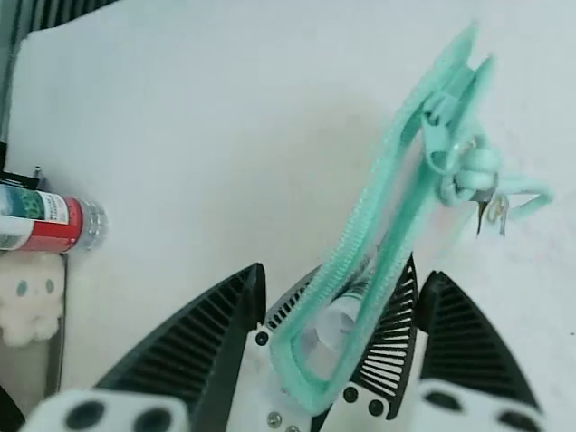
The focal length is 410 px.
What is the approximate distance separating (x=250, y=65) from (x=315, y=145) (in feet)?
0.388

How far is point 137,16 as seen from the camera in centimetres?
51.1

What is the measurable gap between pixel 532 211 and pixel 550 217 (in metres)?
0.012

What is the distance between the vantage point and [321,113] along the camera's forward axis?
37.0cm

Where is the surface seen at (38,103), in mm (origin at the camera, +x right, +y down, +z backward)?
(-353, -159, -586)

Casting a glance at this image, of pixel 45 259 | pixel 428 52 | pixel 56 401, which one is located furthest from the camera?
pixel 45 259

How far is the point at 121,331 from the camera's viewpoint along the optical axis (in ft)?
1.481

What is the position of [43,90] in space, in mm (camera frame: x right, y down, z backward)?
(-347, -179, -587)

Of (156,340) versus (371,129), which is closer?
(156,340)

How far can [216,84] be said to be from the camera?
1.423 ft

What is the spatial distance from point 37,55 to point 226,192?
1.386ft

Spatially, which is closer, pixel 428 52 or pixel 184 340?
pixel 184 340

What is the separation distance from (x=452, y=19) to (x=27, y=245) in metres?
0.427

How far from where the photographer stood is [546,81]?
11.27 inches

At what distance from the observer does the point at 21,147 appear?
1.933ft

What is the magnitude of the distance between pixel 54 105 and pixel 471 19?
1.730ft

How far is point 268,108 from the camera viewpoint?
0.398 meters

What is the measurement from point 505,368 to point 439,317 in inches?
0.80

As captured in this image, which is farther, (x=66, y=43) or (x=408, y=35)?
(x=66, y=43)

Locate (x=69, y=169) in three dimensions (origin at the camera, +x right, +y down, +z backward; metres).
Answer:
(-0.281, -0.059, -0.532)

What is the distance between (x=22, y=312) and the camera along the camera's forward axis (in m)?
0.429

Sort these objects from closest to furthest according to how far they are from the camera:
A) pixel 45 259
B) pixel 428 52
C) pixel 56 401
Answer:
pixel 56 401
pixel 428 52
pixel 45 259

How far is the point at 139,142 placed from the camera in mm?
478
